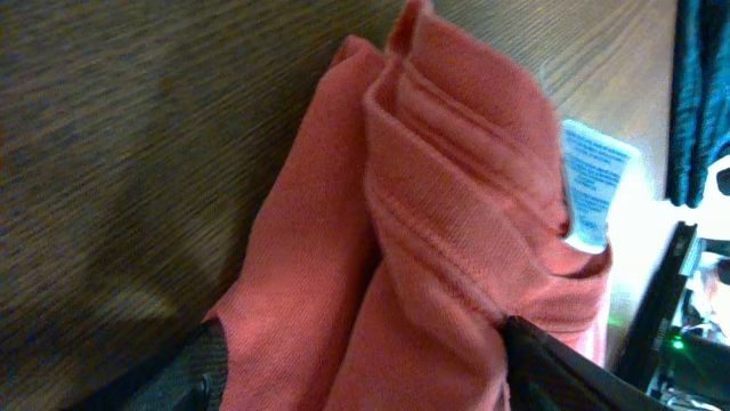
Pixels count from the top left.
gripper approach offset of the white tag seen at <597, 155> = 3.9cm.
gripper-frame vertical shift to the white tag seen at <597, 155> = Up by 3.6cm.
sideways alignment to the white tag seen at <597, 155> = Right by 7.3cm.
